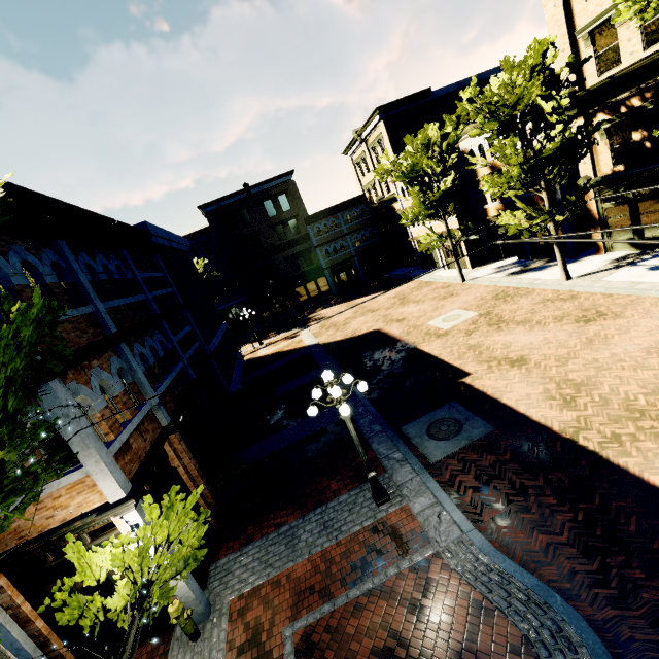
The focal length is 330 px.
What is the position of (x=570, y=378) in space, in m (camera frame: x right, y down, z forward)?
(7.21, 1.46, 9.84)

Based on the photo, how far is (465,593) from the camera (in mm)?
5668

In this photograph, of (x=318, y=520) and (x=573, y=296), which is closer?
(x=318, y=520)

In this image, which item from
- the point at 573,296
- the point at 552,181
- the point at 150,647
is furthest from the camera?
the point at 552,181

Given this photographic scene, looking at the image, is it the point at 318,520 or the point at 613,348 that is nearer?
the point at 318,520

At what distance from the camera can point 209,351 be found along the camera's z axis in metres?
17.8

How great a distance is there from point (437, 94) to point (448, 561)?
36.1 m

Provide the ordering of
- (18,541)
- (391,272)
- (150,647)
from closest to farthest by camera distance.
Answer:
(18,541) → (150,647) → (391,272)

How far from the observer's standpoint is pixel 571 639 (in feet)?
15.4

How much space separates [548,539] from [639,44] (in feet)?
61.0

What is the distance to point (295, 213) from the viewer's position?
129ft

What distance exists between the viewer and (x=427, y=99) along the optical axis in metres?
30.1

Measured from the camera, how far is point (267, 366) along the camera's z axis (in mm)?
23062

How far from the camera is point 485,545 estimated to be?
6.22 metres

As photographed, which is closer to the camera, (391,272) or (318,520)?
(318,520)

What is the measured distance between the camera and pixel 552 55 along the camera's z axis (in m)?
13.0

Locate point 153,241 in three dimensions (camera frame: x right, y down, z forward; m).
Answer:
(-8.77, -4.40, 16.45)

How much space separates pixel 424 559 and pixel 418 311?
656 inches

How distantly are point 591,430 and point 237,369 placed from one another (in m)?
19.5

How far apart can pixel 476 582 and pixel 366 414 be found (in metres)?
6.65

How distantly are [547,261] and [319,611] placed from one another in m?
21.9

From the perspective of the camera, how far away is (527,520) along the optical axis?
6.49m

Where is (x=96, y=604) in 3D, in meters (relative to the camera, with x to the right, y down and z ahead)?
(-3.17, 3.74, 4.48)
